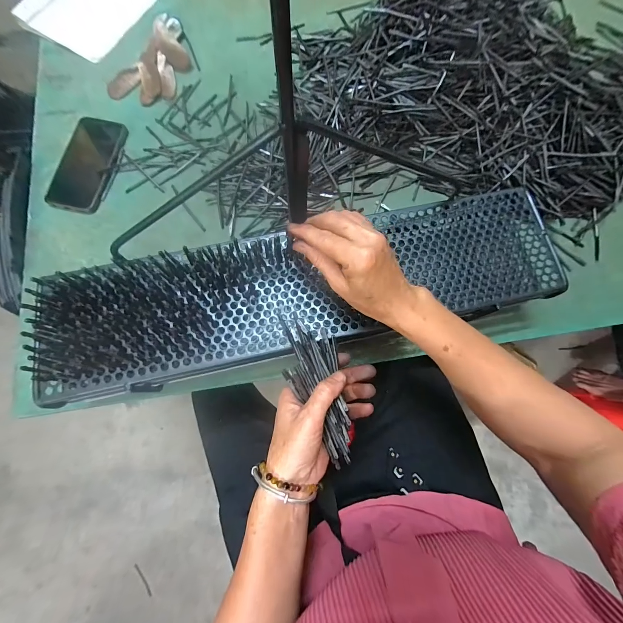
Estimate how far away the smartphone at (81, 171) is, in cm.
44.7
